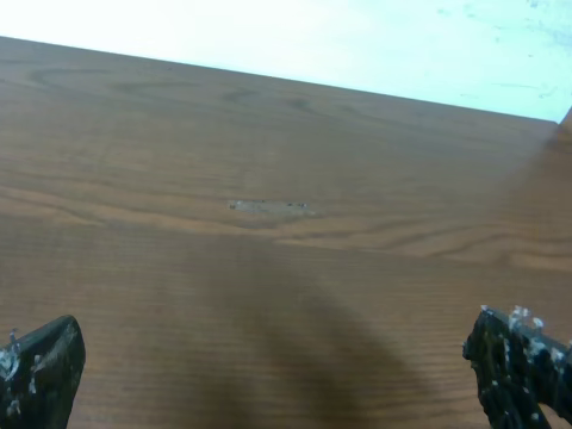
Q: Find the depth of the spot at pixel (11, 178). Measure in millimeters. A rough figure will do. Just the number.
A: 331
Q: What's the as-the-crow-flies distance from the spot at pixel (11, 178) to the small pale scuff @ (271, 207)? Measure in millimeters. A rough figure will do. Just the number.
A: 235
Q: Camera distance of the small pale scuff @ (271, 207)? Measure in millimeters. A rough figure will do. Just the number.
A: 368
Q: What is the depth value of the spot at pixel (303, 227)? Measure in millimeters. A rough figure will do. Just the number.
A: 356
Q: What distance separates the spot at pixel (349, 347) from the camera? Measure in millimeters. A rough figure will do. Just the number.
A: 274
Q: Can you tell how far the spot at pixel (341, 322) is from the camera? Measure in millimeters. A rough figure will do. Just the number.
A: 287
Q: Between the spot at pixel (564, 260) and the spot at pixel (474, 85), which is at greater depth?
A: spot at pixel (474, 85)
